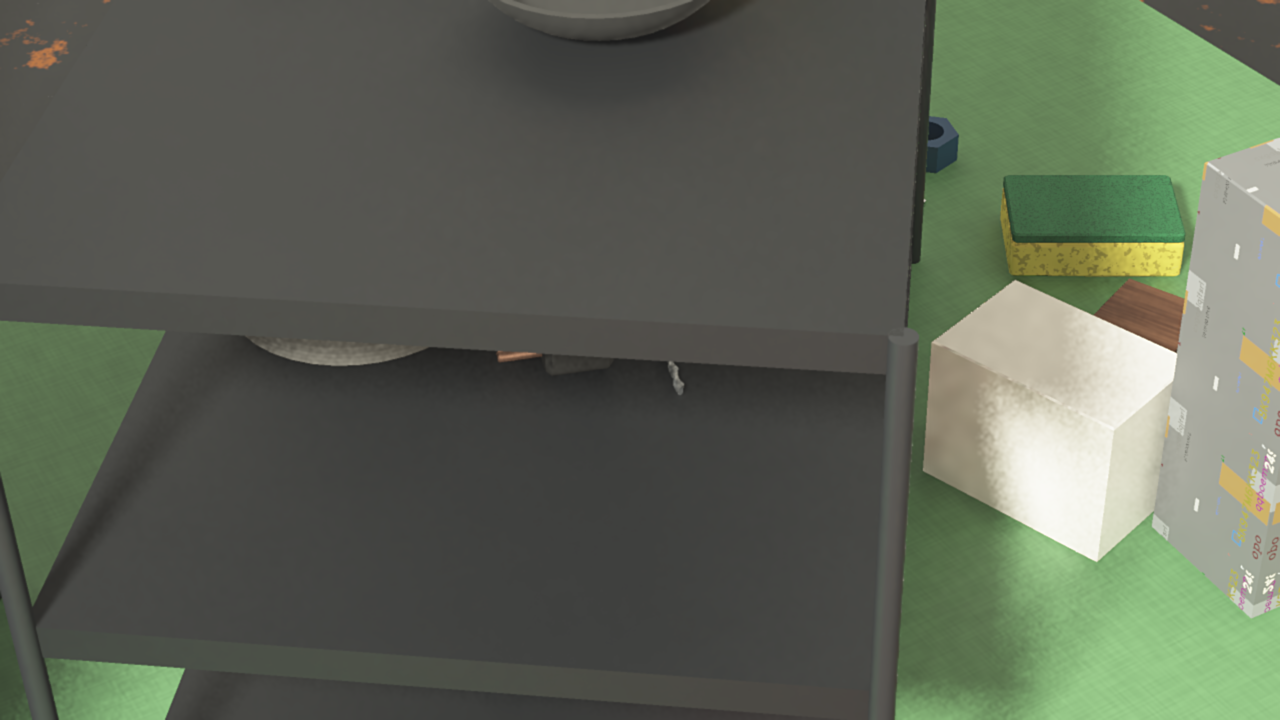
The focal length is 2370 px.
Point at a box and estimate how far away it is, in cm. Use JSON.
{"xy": [1050, 417], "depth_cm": 103.3}
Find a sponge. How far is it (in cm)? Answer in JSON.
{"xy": [1091, 225], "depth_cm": 122.1}
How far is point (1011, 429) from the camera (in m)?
1.05
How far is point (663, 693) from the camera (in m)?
0.79
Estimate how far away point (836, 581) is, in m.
0.82
